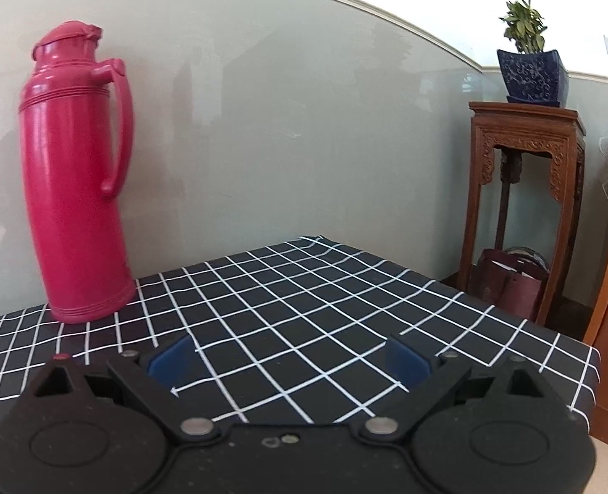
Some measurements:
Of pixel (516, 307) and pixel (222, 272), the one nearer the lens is pixel (222, 272).
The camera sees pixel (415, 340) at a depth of two hundred eighty-two millimetres.
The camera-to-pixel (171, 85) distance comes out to four hundred nineteen millimetres.
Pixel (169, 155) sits four hundred forty-eight millimetres from the camera.
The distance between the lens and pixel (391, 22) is six hundred forty-one millimetres.
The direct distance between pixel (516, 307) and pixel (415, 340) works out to six hundred five millimetres.
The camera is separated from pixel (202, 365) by two hundred fifty-five millimetres.
